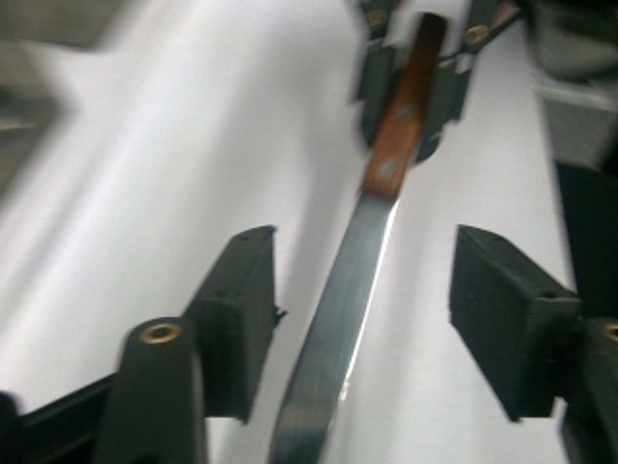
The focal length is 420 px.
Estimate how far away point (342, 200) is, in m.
0.206
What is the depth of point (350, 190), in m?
0.209
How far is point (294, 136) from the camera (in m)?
0.226
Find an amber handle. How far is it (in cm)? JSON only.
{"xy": [398, 134], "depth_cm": 14.5}
